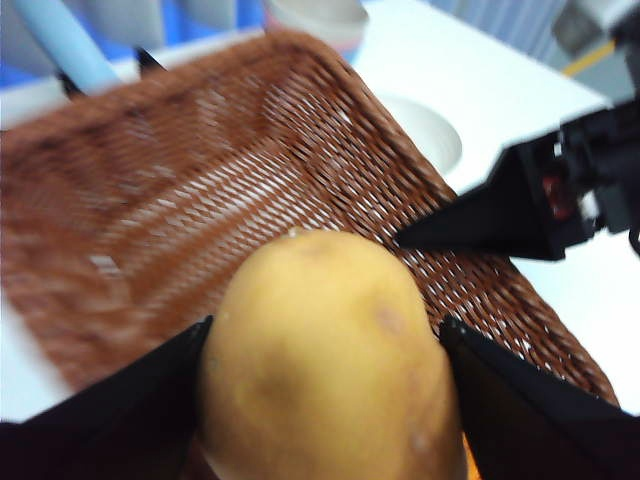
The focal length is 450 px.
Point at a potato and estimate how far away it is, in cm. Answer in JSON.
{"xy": [325, 384], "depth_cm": 8.8}
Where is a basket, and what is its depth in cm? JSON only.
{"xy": [325, 159], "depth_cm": 31.3}
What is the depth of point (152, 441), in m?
0.09
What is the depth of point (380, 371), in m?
0.09
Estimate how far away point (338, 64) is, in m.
0.29
